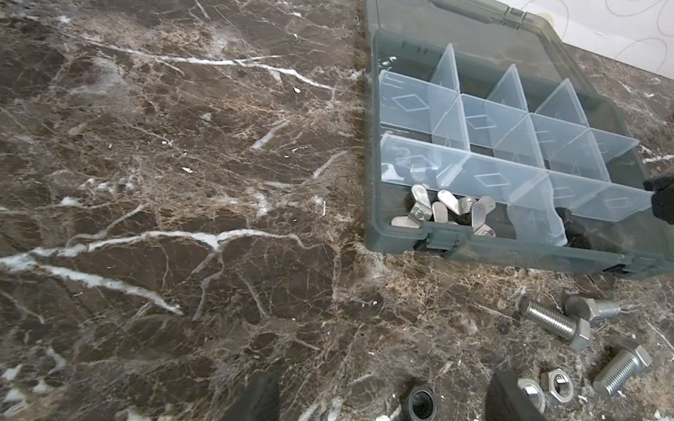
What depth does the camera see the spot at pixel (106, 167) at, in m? 0.25 m
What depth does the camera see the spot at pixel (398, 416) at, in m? 0.21 m
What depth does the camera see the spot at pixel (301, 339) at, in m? 0.22 m
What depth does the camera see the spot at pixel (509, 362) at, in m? 0.24 m
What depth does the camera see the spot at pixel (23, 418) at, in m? 0.19 m
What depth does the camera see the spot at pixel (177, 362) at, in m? 0.21 m
